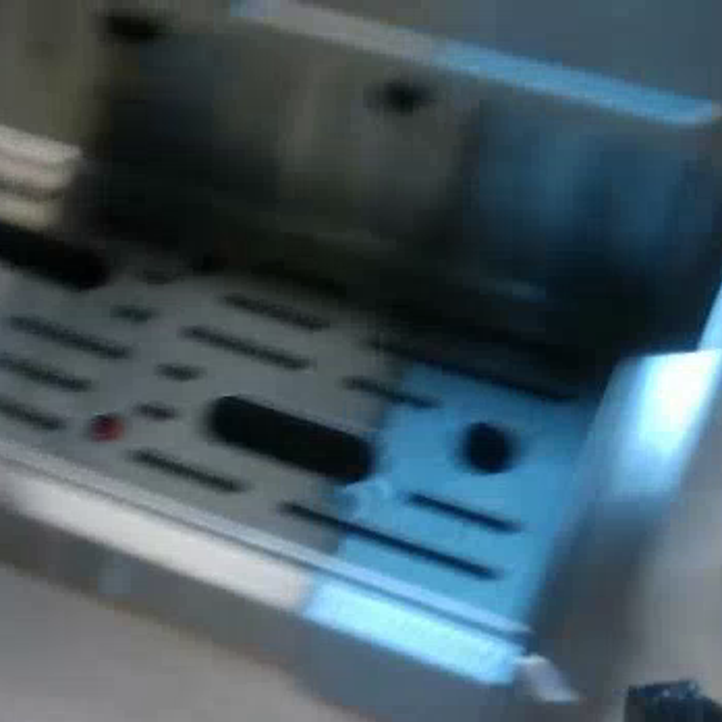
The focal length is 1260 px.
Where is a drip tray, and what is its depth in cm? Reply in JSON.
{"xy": [330, 486], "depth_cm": 37.4}
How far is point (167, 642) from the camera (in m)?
0.416
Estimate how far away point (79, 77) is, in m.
0.410
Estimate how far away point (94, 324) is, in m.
0.410
